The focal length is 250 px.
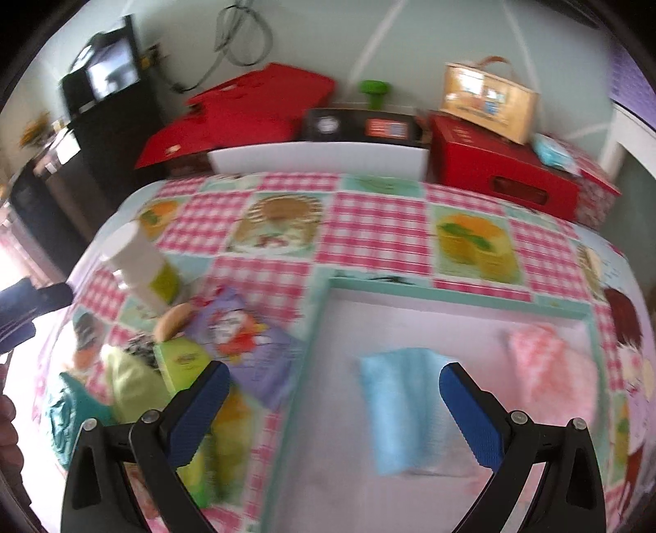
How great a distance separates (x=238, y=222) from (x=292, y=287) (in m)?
0.140

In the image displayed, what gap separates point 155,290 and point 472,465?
0.321m

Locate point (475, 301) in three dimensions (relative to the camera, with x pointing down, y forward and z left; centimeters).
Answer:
(1.1, 19.7, -12.6)

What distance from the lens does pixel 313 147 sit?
37.6 cm

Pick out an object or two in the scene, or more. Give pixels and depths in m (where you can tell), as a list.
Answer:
- dark box [361,123]: 0.341 m
- white board [320,158]: 0.387 m
- shallow teal-rimmed tray [451,293]: 0.198 m
- pink fluffy cloth [550,369]
- light blue cloth [402,406]: 0.150 m
- yellow carton [488,99]: 0.333 m

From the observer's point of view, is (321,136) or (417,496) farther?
(321,136)

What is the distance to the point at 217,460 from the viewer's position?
0.509 ft

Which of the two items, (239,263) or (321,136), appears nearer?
(239,263)

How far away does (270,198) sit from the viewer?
33.2cm

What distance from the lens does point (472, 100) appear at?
14.31 inches

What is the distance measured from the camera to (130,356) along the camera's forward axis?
0.169 m

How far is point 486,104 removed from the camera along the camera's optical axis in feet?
1.141

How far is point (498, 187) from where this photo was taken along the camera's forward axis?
368mm

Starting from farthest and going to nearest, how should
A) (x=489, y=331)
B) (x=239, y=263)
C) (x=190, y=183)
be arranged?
(x=190, y=183) → (x=239, y=263) → (x=489, y=331)

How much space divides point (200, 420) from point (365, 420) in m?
0.129

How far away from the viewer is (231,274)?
265 millimetres

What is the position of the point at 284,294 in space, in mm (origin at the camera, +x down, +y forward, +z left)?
(5, 245, 47)

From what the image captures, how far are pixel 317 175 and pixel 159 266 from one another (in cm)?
25.8
